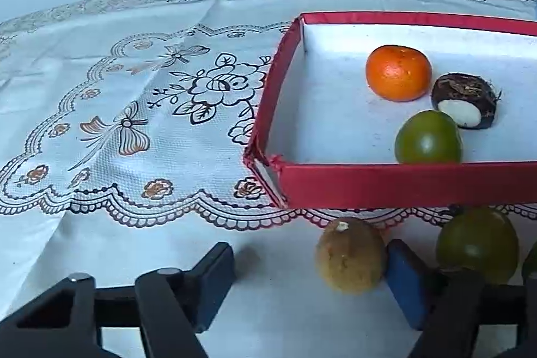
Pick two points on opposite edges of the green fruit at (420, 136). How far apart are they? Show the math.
Real span ≈ 3.2 cm
Edges: (395, 137), (459, 136)
Apparent span = √((459 − 395)² + (137 − 136)²) = 64 px
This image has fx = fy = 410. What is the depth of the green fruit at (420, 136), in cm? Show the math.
Distance from the camera = focal length × real span / apparent span = 410 × 3.2 / 64 = 20.5 cm
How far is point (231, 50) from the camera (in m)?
0.356
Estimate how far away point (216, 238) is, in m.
0.181
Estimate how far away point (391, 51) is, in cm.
25.8
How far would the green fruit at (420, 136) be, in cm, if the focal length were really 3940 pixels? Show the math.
Distance from the camera = focal length × real span / apparent span = 3940 × 3.2 / 64 = 197.0 cm
